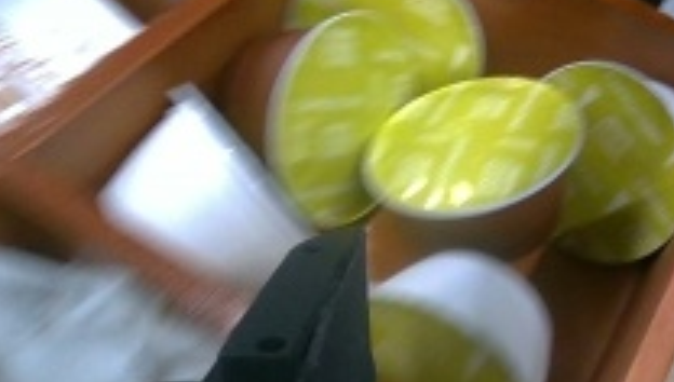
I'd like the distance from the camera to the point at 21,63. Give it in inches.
7.1 in
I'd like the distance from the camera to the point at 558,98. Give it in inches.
6.8 in
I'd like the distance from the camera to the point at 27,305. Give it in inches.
5.4 in
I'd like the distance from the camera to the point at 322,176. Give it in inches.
6.9 in
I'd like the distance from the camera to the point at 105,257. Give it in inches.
5.4 in
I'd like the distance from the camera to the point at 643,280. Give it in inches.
6.9 in
